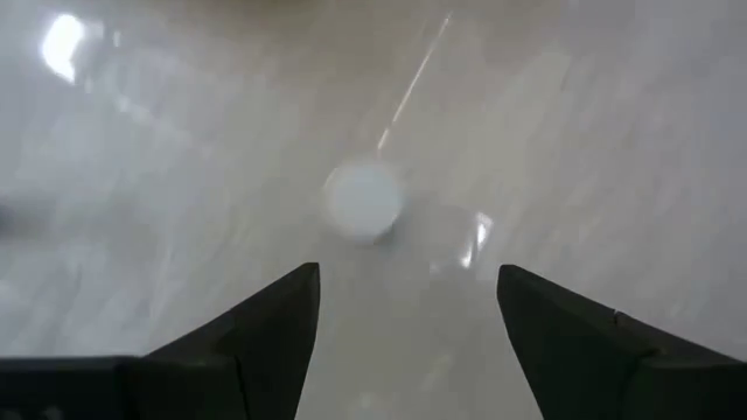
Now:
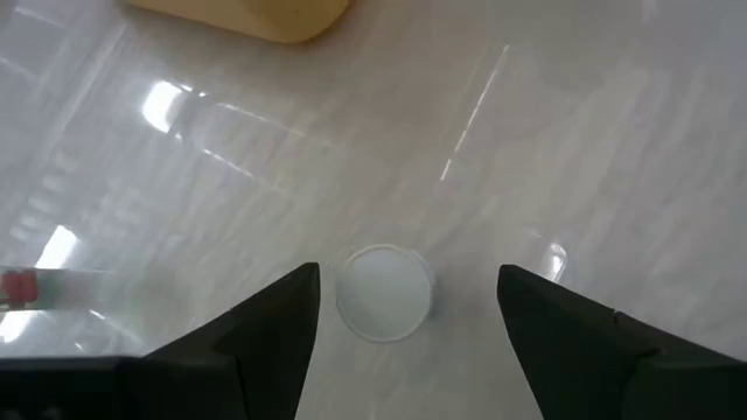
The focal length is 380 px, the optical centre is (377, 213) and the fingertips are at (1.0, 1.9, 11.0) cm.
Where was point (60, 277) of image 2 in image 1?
[3, 209]
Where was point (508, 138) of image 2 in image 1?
[445, 103]
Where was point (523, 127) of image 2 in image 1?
[458, 94]
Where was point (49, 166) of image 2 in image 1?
out of view
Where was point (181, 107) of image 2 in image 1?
[90, 50]
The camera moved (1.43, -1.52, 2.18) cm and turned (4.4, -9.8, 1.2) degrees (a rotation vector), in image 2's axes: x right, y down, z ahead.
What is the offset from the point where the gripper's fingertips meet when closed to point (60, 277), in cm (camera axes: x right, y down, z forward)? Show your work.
In image 1: (3, 209)
Lens distortion: small
With the camera's turn undone = (3, 209) rotated by (-4.4, 9.8, -1.2) degrees = (113, 243)
Parallax in x = 113 - 60 = 53 px
Pixels from centre = 113 - 377 = -264 px
Depth = (focal length * move right - pixels from centre * move ahead) / parallax = (380 * 1.43 - (-264) * 2.18) / 53 = (543.4 - (-575.52)) / 53 = 1118.92 / 53 = 21.1 cm
Right of the camera ≈ -17.9 cm
Down from the camera ≈ 3.6 cm
Offset = (right, down, depth) - fingertips = (-17.9, 3.6, 21.1) - (1.0, 1.9, 11.0) = (-18.9, 1.7, 10.1) cm
Would closing now pinch that exact spot? no
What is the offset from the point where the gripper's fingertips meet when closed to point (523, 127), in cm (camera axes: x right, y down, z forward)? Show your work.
In image 1: (458, 94)
Lens distortion: small
With the camera's turn undone = (458, 94) rotated by (-4.4, 9.8, -1.2) degrees = (524, 118)
Parallax in y = 118 - 127 = -9 px, too small to triangulate
Depth ≈ 16.7 cm
Right of the camera = (x - centre x) * depth / focal length = (523 - 377) * 16.7 / 380 = 6.4 cm
Down from the camera = (y - centre y) * depth / focal length = (127 - 213) * 16.7 / 380 = -3.8 cm
Offset = (right, down, depth) - fingertips = (6.4, -3.8, 16.7) - (1.0, 1.9, 11.0) = (5.4, -5.7, 5.7) cm
Would closing now pinch that exact spot? no
